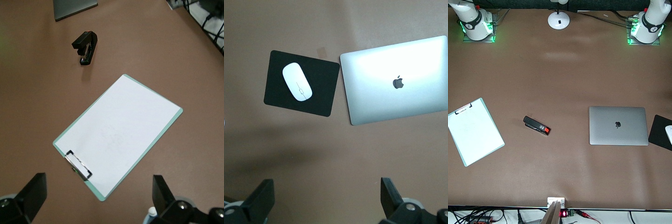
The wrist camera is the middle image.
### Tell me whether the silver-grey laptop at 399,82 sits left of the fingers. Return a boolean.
False

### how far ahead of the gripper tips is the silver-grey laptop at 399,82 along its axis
Approximately 0.368 m.

